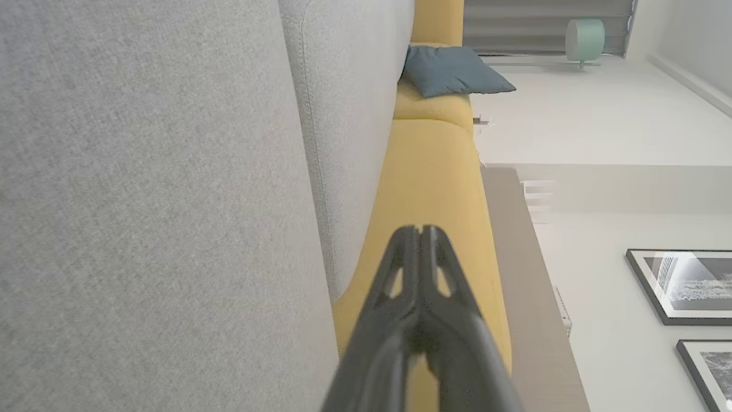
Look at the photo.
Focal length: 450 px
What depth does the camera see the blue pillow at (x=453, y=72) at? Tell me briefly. About 1.93 metres.
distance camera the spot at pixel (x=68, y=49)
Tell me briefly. Depth: 0.17 metres.
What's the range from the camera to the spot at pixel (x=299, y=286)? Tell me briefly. 0.42 metres from the camera.
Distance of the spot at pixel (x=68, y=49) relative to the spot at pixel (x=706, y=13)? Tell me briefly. About 3.84 metres apart.
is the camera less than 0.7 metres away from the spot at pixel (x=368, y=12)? No.
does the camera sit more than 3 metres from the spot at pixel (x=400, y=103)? No.
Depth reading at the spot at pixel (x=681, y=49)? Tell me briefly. 3.10 metres, roughly.
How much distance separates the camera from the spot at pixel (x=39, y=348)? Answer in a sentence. The spot at pixel (x=39, y=348) sits about 0.16 metres away.
